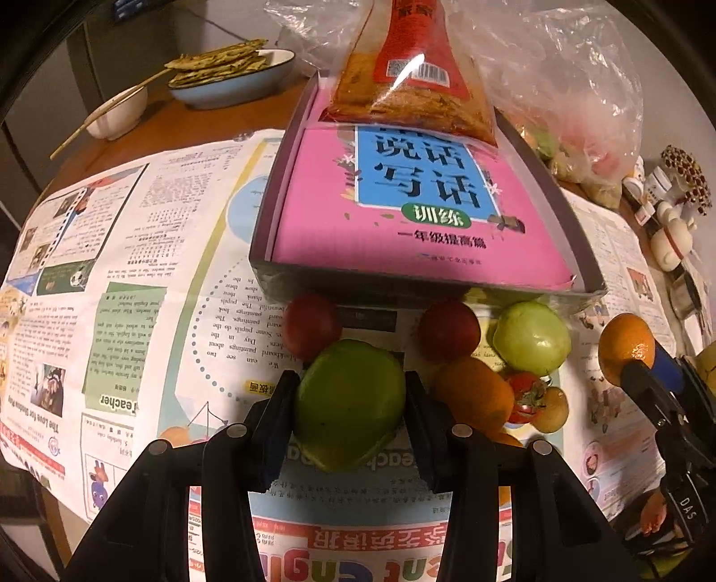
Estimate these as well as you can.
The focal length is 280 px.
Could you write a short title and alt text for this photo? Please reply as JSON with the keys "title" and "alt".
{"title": "Gripper Reaching Over a Newspaper-Covered Table", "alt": "A black gripper holds a green fruit above a table spread with newspaper, with other round produce and a box holding a pink book nearby."}

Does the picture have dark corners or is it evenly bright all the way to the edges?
Dark corners

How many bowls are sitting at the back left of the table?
There are two bowls at the back left.

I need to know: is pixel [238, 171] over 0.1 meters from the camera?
yes

